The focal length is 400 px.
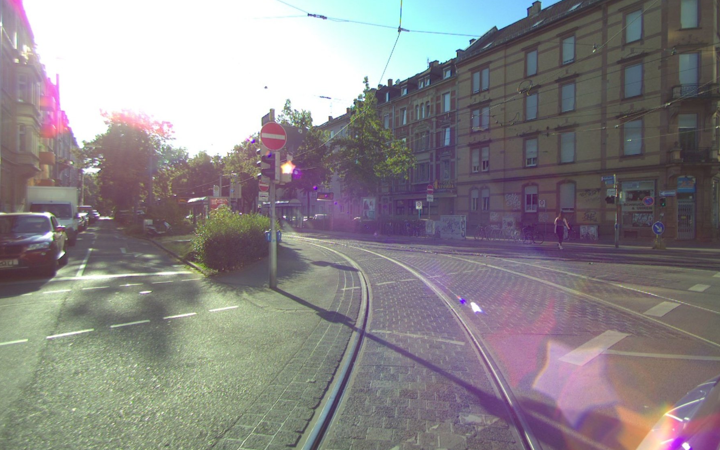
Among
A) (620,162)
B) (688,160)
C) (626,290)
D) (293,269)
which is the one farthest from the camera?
(620,162)

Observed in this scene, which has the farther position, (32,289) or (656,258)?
(656,258)

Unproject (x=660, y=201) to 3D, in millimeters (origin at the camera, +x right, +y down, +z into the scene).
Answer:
(19407, -1486, 26111)

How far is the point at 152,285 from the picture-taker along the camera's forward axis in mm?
8552

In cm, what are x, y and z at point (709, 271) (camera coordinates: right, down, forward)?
(911, 117, 1061)

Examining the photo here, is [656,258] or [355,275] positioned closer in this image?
[355,275]

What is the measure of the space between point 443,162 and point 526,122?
405 inches

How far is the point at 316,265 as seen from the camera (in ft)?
38.4

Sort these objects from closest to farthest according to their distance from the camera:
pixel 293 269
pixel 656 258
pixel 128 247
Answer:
1. pixel 293 269
2. pixel 656 258
3. pixel 128 247

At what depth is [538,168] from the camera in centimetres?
3336

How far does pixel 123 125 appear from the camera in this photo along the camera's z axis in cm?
4534

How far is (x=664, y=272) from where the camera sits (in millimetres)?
10329

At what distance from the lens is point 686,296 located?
7319 mm

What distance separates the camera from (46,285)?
8766mm

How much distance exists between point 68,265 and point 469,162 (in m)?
34.3

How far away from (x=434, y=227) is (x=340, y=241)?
40.7 ft

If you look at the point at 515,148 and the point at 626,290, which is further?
the point at 515,148

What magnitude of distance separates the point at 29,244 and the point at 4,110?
2582cm

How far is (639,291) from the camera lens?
7.74 metres

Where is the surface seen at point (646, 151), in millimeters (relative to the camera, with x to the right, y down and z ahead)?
(18961, -4726, 26709)

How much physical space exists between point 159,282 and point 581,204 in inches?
1194

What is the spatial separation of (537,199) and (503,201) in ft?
14.7

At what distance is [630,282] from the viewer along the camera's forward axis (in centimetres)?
875
